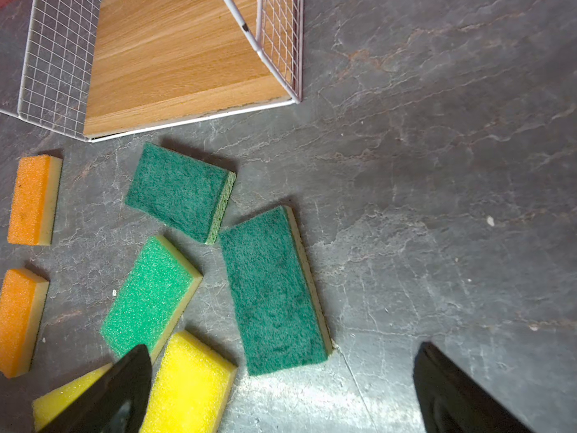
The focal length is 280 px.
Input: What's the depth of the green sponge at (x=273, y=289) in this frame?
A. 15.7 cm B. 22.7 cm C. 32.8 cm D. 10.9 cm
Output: B
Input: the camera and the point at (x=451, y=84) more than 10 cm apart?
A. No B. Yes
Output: B
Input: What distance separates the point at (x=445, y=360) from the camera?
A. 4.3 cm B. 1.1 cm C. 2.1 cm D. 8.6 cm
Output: D
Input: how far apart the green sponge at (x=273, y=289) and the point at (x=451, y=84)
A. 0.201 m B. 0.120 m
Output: A
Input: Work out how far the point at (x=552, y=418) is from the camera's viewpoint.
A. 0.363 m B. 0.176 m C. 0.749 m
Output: B
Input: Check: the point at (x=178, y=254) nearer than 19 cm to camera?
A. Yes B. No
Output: B
